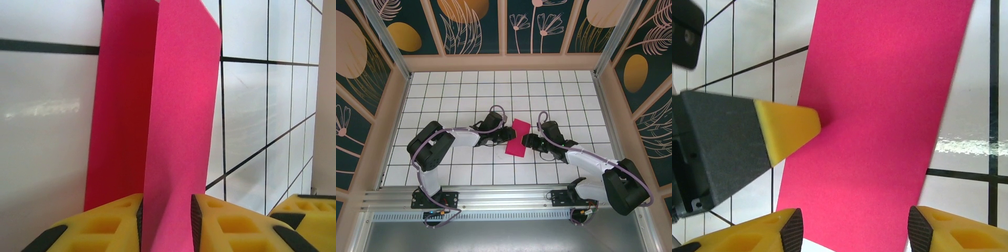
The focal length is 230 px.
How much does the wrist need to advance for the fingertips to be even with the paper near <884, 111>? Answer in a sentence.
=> Only counting the approach direction, the paper near <884, 111> is forward of the fingertip plane by 7.6 centimeters.
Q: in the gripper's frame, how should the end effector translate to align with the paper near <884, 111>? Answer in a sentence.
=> The end effector points straight at the paper near <884, 111> after shifting 2.1 centimeters to the right and 1.9 centimeters up.
